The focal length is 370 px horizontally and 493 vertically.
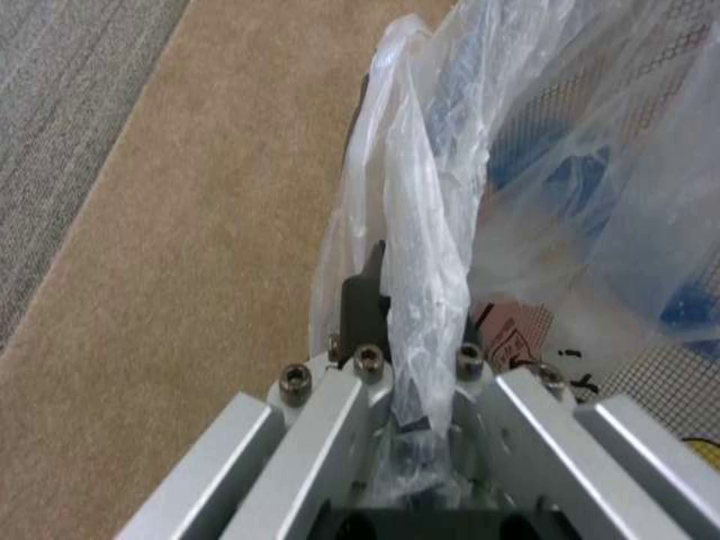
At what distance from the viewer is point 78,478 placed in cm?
35.2

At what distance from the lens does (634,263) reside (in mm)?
198

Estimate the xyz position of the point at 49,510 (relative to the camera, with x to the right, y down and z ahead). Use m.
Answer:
(-0.294, 0.172, 0.338)

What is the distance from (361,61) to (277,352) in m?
0.433

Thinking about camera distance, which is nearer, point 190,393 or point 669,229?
point 669,229

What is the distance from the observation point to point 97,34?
567 mm

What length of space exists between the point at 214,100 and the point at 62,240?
251mm

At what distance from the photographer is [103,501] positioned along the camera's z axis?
13.71 inches

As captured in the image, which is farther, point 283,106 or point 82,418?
point 283,106

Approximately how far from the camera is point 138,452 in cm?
36.9

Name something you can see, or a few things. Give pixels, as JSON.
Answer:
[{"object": "bin", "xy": [570, 187]}]

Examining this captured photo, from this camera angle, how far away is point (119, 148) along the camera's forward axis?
49.8 centimetres

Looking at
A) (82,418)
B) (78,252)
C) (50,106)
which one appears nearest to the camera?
(82,418)

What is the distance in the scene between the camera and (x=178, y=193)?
1.603ft

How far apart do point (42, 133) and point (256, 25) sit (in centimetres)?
34.6

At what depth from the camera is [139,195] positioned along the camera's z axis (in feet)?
1.566

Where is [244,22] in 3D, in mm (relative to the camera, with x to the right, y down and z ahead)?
(-202, -326, 636)

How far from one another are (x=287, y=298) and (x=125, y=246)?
0.679 feet
